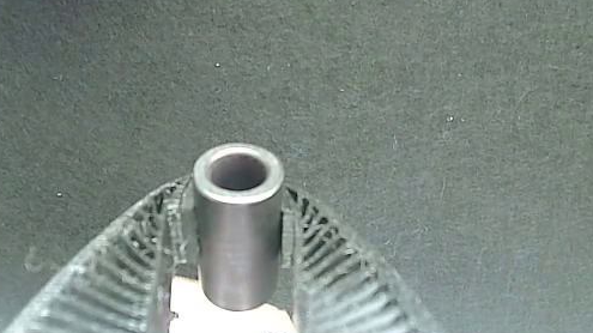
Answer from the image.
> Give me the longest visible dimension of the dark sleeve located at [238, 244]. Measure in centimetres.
Looks like 4.1cm.
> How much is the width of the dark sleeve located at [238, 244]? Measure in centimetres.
About 1.9cm across.
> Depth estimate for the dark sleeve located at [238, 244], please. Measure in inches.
4.6in from the camera.
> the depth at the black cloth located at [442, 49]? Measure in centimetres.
The depth is 24.7cm.
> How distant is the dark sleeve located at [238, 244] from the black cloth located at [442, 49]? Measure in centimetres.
Around 16.7cm.
